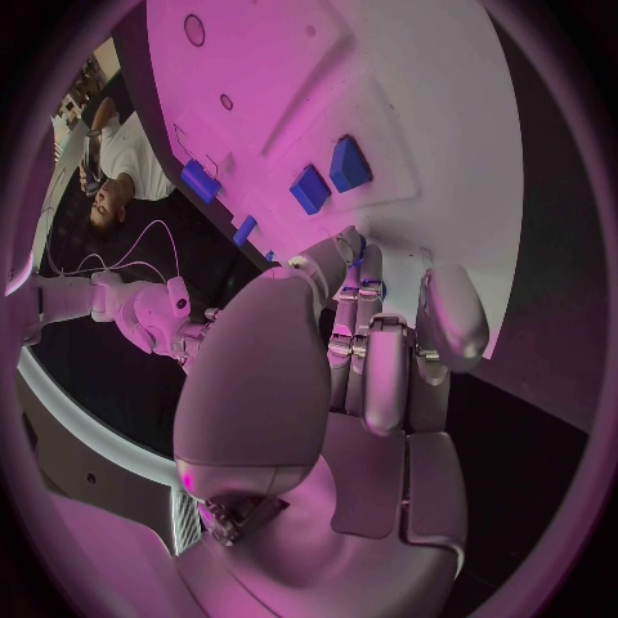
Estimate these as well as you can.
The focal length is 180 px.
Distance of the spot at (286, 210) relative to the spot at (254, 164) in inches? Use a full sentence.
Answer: Taking depth into account, the spot at (254, 164) and the spot at (286, 210) are 2.2 inches apart.
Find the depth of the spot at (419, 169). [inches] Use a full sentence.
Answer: From the viewpoint of this photo, the spot at (419, 169) is 2.7 inches away.
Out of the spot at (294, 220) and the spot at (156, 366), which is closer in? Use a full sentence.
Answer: In the comparison between the spot at (294, 220) and the spot at (156, 366), the closer to the camera is the spot at (294, 220).
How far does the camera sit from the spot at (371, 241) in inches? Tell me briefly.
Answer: The spot at (371, 241) is at a depth of 5.5 inches.
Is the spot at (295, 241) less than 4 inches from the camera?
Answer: nope
